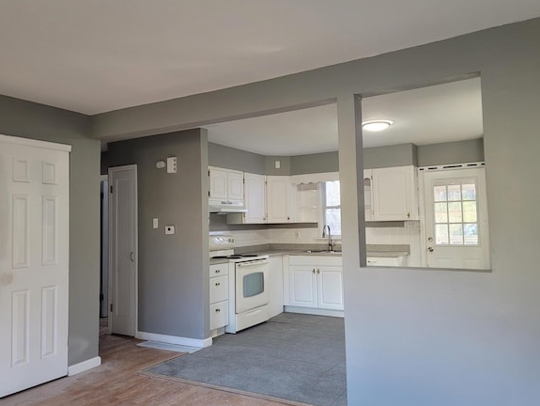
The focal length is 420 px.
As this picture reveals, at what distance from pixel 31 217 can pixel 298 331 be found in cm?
318

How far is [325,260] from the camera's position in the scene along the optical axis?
19.2 ft

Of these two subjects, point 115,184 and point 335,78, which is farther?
point 115,184

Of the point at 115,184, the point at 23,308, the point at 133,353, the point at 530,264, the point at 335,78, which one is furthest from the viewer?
the point at 115,184

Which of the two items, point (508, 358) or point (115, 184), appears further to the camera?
point (115, 184)

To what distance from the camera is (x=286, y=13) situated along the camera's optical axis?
2.13 metres

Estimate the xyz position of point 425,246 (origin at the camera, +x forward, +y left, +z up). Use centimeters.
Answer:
(597, -223, -62)

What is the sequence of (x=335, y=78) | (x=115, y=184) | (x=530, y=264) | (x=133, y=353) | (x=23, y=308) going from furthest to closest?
1. (x=115, y=184)
2. (x=133, y=353)
3. (x=23, y=308)
4. (x=335, y=78)
5. (x=530, y=264)

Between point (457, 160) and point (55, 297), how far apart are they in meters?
5.10

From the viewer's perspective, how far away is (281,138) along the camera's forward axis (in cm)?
527

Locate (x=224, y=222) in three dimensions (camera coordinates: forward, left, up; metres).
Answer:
(5.99, 0.64, -0.27)

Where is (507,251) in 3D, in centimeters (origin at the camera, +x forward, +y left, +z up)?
(229, -130, -26)

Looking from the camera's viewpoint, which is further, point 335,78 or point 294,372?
point 294,372

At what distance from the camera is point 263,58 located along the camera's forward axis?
268cm

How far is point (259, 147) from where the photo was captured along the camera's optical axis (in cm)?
582

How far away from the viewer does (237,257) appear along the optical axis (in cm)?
534

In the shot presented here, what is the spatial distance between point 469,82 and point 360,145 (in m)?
1.22

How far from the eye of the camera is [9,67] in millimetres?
2781

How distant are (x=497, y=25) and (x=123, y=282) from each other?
4560 millimetres

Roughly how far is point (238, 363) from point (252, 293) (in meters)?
1.43

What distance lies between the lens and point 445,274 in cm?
245

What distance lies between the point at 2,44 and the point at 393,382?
307 centimetres

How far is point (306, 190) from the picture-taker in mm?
6733
